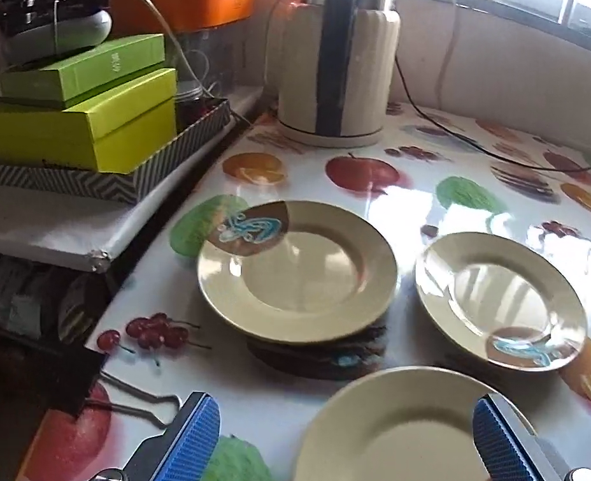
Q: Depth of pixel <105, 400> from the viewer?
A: 21.3 centimetres
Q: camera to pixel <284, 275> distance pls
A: 29.0 centimetres
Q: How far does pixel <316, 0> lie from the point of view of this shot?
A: 38.7 centimetres
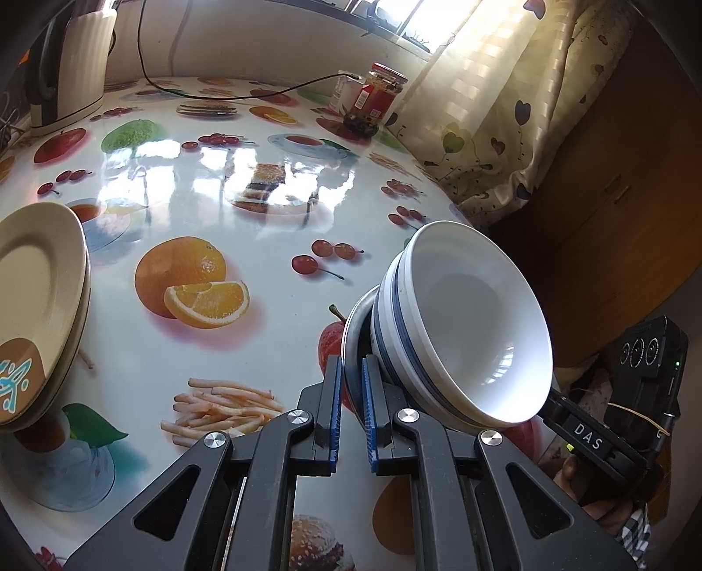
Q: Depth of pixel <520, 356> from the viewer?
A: 13.7 centimetres
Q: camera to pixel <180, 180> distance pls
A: 19.0 centimetres
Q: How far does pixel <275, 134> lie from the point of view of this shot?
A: 30.0 centimetres
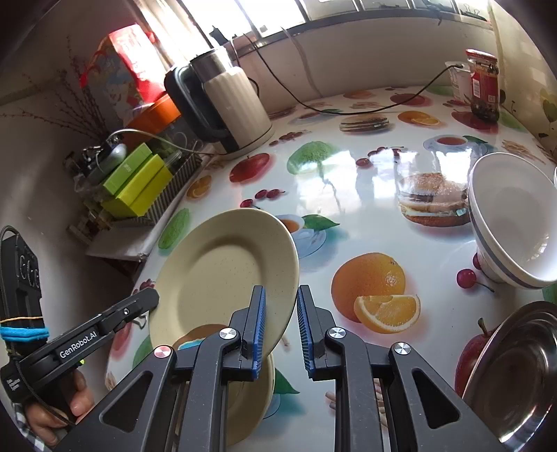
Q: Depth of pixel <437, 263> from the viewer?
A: 14.6 centimetres
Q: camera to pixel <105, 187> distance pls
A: 36.6 centimetres
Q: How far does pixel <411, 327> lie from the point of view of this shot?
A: 12.9 centimetres
